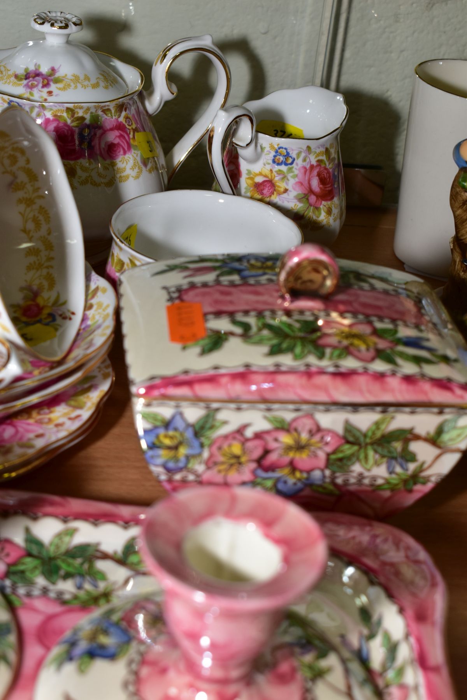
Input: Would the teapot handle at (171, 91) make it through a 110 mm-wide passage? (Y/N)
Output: Y
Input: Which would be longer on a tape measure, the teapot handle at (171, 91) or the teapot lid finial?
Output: the teapot handle
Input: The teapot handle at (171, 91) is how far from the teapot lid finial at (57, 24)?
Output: 82 mm
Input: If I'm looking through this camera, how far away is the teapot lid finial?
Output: 627 mm
